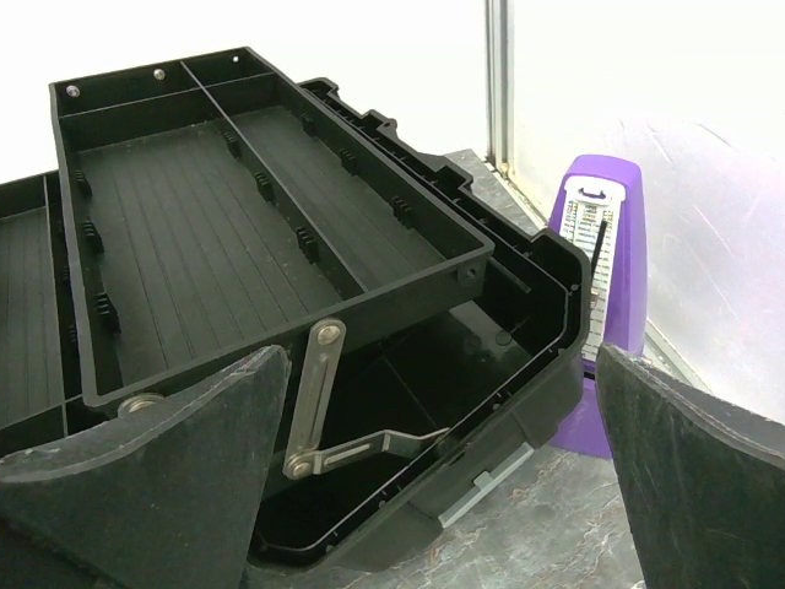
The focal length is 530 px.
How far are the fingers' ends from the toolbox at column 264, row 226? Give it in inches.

Approx. 6.8 inches

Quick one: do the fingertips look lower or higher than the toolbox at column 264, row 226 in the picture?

Lower

